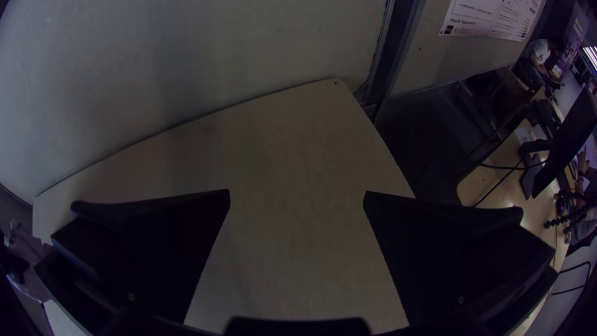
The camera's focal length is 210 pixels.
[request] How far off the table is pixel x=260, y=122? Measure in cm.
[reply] Approx. 0.0 centimetres.
